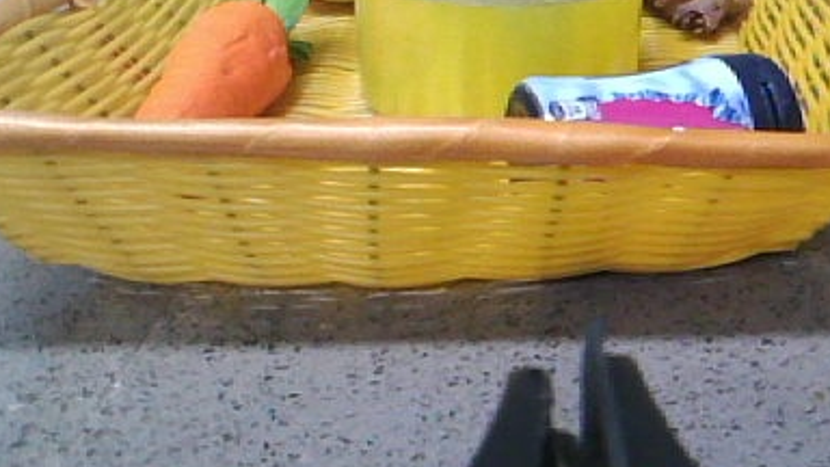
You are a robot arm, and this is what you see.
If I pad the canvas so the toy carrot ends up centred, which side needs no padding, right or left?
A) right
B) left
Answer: A
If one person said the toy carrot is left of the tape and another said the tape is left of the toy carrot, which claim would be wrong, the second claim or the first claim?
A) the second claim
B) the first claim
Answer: A
